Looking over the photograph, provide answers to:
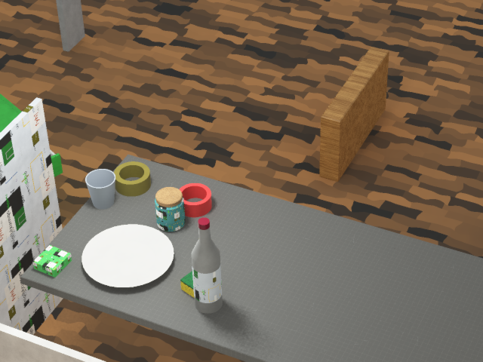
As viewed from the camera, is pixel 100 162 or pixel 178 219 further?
pixel 100 162

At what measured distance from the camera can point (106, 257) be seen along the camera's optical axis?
11.321 feet

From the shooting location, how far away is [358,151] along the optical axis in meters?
4.983

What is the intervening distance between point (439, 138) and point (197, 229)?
180.4cm

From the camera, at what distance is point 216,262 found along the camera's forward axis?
317.3 centimetres

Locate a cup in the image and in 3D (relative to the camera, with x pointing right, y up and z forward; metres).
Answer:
[101,188], at (-0.411, -0.021, 3.548)

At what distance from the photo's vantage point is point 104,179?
143.00 inches

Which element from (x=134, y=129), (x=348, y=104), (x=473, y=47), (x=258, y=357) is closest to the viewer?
(x=258, y=357)

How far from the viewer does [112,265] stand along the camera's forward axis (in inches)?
134.88

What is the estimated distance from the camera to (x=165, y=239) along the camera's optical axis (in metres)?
3.480

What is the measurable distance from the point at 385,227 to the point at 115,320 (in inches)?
43.29

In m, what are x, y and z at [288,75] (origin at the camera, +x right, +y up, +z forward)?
(0.211, 0.471, 5.411)

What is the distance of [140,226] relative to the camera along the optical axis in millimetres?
3524

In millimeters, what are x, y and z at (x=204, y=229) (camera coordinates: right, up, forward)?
(-94, -125, 3112)

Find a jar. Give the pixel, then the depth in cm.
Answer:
(170, 209), 347.3 cm

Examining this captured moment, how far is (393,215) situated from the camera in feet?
15.329

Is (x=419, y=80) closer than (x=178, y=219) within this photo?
No

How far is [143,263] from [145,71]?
2169mm

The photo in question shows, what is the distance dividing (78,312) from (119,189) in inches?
32.00
